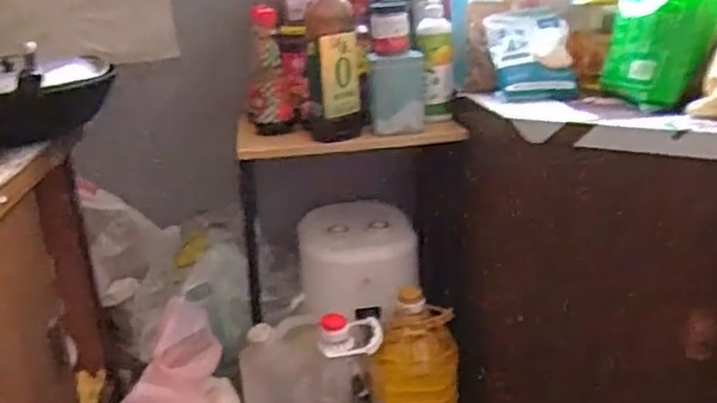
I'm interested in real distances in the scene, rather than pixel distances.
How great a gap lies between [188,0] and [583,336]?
1016 millimetres

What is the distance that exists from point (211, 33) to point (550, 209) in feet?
2.640

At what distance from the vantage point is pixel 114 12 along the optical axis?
56.97 inches

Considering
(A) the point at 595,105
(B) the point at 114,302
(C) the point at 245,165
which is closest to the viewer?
(A) the point at 595,105

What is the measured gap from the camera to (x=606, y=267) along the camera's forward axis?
1060mm

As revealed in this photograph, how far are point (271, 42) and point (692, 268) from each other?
774mm

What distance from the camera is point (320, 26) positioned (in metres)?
1.173

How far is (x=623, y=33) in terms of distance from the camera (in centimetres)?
109.5

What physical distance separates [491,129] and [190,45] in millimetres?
695

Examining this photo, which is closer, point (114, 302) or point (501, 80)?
point (501, 80)

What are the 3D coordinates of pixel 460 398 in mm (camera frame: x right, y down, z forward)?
(185, 359, 1225)

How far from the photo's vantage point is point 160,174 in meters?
1.476

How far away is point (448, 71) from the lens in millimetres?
1259

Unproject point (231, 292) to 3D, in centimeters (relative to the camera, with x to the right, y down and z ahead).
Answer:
(-25.5, 18.3, 132.9)

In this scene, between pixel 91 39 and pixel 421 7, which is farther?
pixel 91 39

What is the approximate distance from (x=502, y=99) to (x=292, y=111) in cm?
38.0

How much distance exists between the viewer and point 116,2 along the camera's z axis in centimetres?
144.5

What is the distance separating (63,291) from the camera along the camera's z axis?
4.207 ft

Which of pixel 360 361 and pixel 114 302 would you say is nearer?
pixel 360 361

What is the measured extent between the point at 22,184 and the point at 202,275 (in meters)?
0.438

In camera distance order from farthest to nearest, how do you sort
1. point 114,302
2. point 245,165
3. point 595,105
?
point 114,302
point 245,165
point 595,105

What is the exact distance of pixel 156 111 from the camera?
1453mm

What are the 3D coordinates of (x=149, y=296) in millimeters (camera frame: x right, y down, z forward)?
(-446, 203, 1404)
